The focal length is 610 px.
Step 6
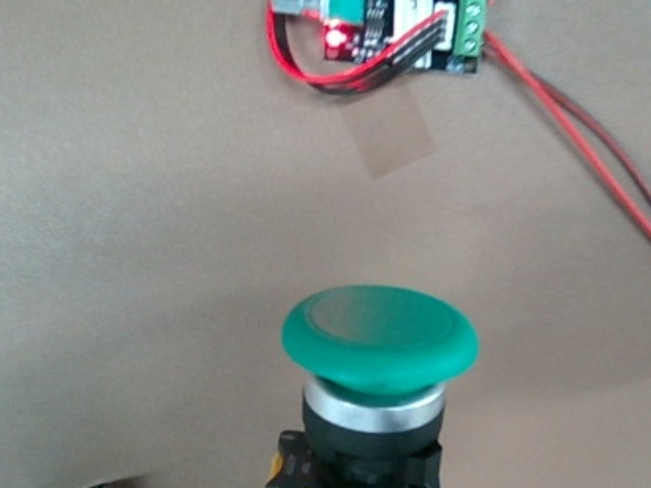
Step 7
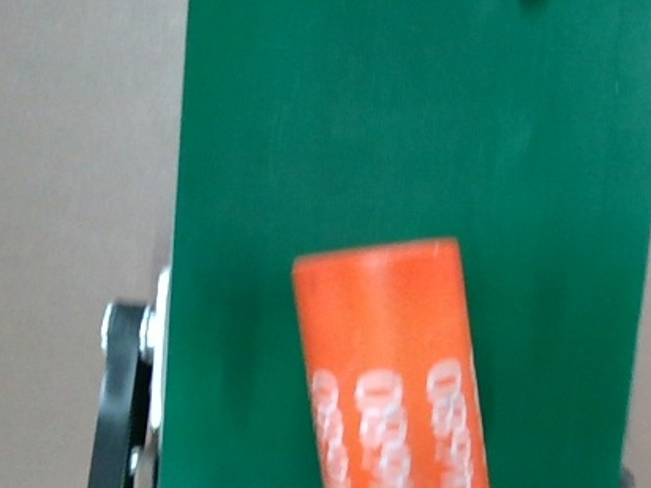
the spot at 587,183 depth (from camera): 187mm
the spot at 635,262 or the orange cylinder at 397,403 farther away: the spot at 635,262
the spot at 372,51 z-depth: 189mm
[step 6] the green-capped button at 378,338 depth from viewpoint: 129mm
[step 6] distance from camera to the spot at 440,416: 127mm
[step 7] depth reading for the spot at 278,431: 189mm
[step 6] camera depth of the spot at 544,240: 210mm
